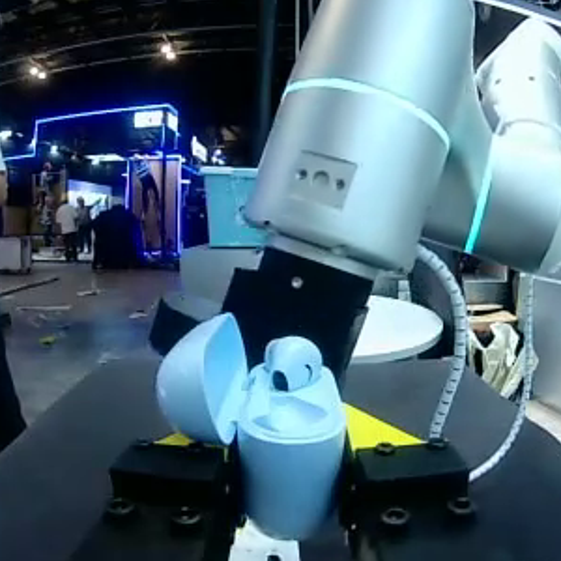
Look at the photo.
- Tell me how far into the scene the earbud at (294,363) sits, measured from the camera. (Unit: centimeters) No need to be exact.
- Its depth is about 10 centimeters.
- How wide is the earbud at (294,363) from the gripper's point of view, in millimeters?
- The earbud at (294,363): about 14 millimeters.
